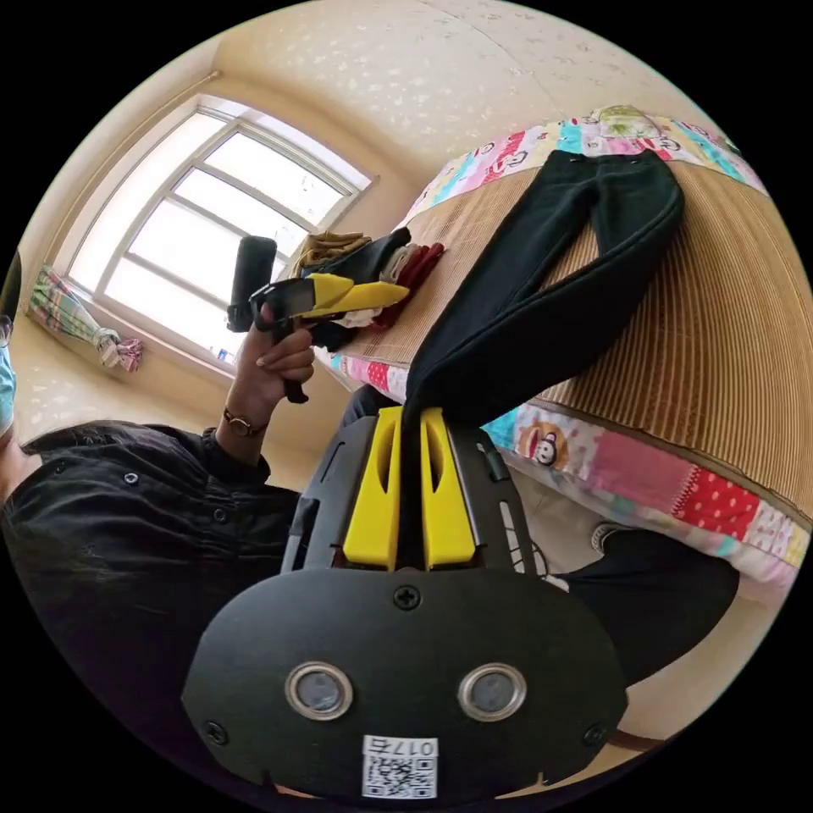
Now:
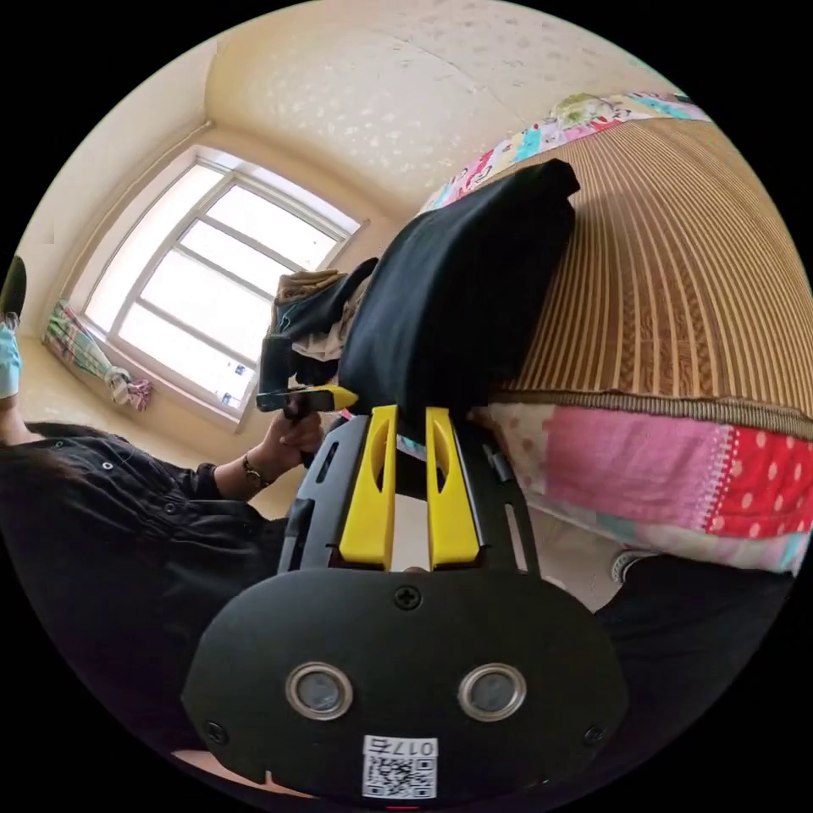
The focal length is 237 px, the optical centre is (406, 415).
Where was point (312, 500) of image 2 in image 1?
on the gripper
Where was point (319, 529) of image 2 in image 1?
on the gripper
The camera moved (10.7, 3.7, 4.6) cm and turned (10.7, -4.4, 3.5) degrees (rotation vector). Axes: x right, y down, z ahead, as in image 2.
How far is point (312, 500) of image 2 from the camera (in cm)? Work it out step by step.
In image 1: it moves with the camera, so can't triangulate
Estimated depth: about 7.4 cm
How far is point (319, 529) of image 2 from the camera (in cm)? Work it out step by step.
In image 1: it moves with the camera, so can't triangulate
Estimated depth: about 6.5 cm
